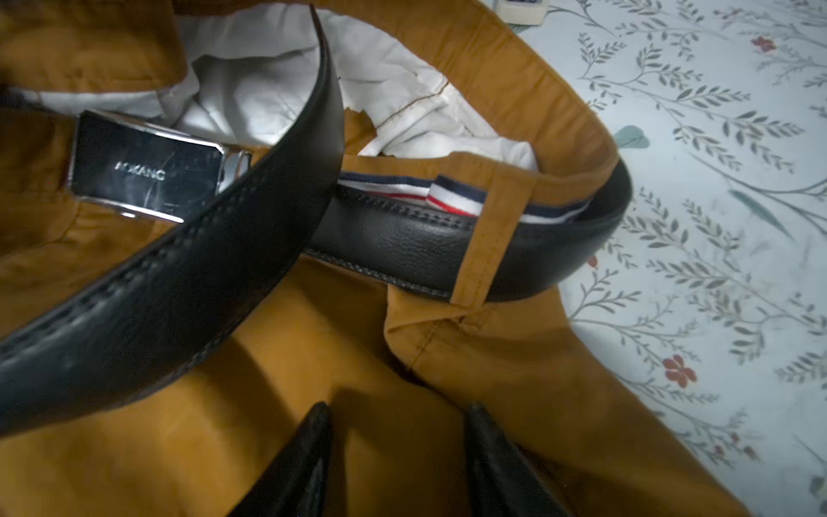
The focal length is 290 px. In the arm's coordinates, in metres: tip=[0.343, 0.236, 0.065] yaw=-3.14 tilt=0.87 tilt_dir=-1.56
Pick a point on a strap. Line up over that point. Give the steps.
Strap: pixel (107, 329)
Where the gripper would land: (402, 408)
Gap right in the image ≈ -0.055 m
Gap up in the image ≈ 0.017 m
Image right, in the arm's axes = (cos(yaw), sin(yaw)) = (cos(-3.14), sin(-3.14)) = (-1.000, -0.002)
Image up, in the arm's axes = (-sin(yaw), cos(yaw)) = (0.002, -1.000)
Move = gap right * image right + gap up * image up = -0.055 * (-1.000, -0.002) + 0.017 * (0.002, -1.000) = (0.055, -0.017) m
New position = tip + move = (0.343, 0.236) + (0.055, -0.017) = (0.398, 0.219) m
Distance to move = sqrt(0.055^2 + (-0.017)^2) = 0.058 m
Lined up to begin with (within 0.02 m)? 0.058 >= 0.02, so no
